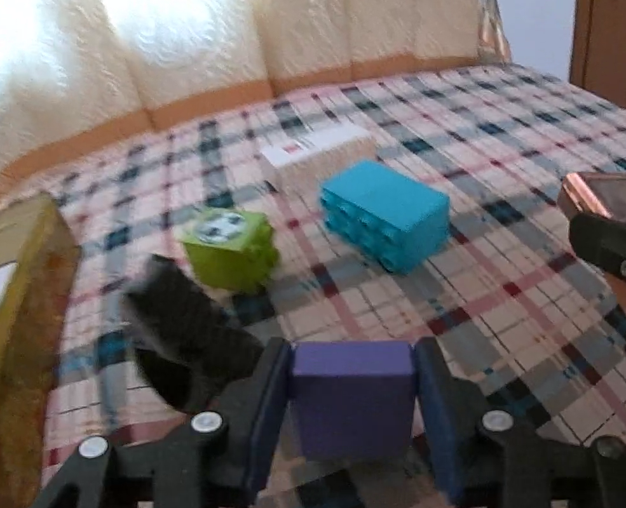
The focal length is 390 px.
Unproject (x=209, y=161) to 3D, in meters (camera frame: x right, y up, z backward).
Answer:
(-0.096, 0.084, -0.340)

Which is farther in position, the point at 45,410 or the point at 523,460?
the point at 45,410

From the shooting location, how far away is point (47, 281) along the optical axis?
201mm

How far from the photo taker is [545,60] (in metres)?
0.59

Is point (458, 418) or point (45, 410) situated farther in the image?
point (45, 410)

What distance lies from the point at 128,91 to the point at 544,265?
434 millimetres

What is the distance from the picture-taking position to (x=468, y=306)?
18.1cm

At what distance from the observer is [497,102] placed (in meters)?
0.38

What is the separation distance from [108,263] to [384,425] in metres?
0.22

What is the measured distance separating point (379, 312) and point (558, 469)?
0.13 m

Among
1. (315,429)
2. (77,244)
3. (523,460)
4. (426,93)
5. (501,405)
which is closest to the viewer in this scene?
(523,460)

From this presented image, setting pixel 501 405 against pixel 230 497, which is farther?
pixel 501 405

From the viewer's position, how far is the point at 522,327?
16.5cm

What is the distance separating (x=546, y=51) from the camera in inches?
22.78

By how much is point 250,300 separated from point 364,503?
4.69 inches

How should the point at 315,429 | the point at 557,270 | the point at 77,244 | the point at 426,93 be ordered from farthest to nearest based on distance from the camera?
the point at 426,93 > the point at 77,244 > the point at 557,270 > the point at 315,429

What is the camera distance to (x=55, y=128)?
0.37 m

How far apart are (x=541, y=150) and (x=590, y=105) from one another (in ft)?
0.63

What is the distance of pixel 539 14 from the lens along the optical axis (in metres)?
0.52

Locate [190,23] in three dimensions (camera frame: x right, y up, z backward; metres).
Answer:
(-0.137, 0.243, -0.348)

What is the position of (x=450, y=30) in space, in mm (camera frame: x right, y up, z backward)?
(184, 312, -449)

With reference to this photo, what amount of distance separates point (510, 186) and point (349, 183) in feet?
0.42

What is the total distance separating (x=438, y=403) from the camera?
3.27 inches
